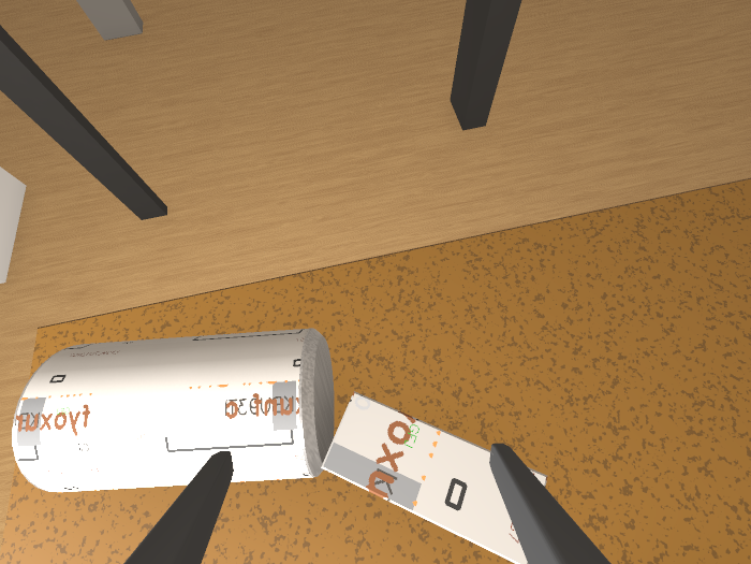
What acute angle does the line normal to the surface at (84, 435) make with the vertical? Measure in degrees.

22 deg

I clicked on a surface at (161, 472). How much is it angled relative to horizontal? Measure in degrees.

56 deg

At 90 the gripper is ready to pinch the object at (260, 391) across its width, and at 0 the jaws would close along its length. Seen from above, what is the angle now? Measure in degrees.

2 deg

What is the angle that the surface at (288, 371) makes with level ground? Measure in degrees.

12 deg

